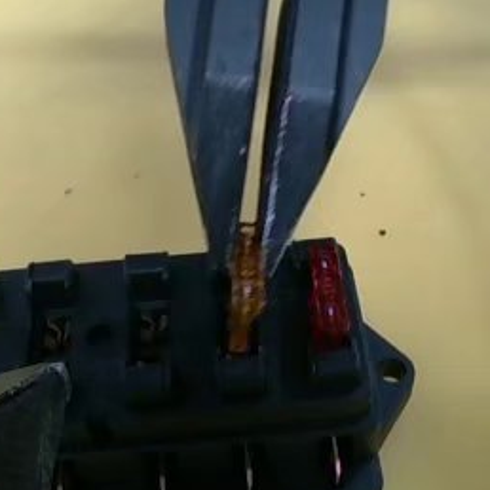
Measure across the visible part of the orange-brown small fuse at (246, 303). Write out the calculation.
Actual span ≈ 2.0 cm
Edge pixels: (244, 354), (251, 225)
Apparent span = √((251 − 244)² + (354 − 225)²) = 129 px
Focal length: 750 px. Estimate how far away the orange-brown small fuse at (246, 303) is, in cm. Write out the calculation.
Depth = focal length × actual span ÷ apparent span = 750 × 2.0 ÷ 129 = 11.6 cm
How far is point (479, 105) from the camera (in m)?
0.196
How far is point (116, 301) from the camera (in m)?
0.129
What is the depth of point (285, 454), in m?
0.122
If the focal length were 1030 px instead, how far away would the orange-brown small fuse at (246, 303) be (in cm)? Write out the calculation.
Depth = focal length × actual span ÷ apparent span = 1030 × 2.0 ÷ 129 = 16.0 cm
